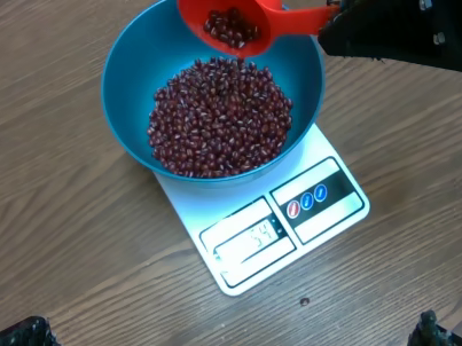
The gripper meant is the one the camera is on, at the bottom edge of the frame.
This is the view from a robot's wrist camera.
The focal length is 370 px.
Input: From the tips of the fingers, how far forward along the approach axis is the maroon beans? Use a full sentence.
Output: The gripper's remaining advance to be level with the maroon beans is 25 cm.
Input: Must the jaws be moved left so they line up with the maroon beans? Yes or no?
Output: yes
